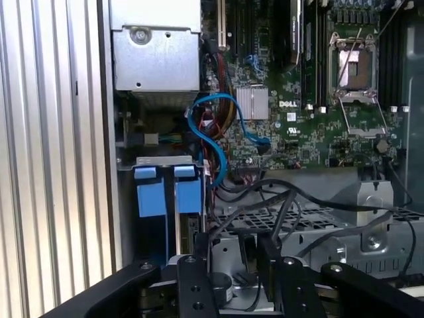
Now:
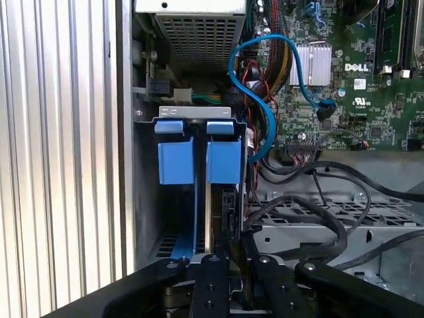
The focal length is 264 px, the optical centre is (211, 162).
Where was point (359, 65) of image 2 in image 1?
[290, 102]
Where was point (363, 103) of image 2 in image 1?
[294, 131]
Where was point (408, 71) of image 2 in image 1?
[324, 108]
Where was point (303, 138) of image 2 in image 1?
[250, 161]
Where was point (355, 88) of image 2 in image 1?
[288, 120]
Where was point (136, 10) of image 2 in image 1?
[117, 89]
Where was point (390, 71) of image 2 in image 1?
[312, 108]
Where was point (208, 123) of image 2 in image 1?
[175, 168]
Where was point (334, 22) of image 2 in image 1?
[269, 68]
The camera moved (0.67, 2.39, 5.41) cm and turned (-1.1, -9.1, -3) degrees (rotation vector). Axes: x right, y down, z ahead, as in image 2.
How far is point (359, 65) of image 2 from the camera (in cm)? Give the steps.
Same point in image 1: (290, 102)
Lens distortion: small
With the camera's turn undone = (290, 102) rotated by (1.1, 9.1, 3) degrees = (342, 98)
Shift in y = 98 - 65 = 33 px
Pixels from centre = 98 - 162 = -64 px
Depth = (focal length · move down - pixels from centre · move ahead) / shift = (264 · 2.39 - (-64) · 5.41) / 33 = (630.96 - (-346.24)) / 33 = 977.2 / 33 = 29.6 cm
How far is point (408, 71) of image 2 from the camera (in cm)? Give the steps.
Same point in image 1: (324, 108)
Lens distortion: small
With the camera's turn undone = (324, 108) rotated by (1.1, 9.1, 3) degrees = (382, 105)
Shift in y = 105 - 71 = 34 px
Pixels from centre = 105 - 162 = -57 px
Depth = (focal length · move down - pixels from centre · move ahead) / shift = (264 · 2.39 - (-57) · 5.41) / 34 = (630.96 - (-308.37)) / 34 = 939.33 / 34 = 27.6 cm
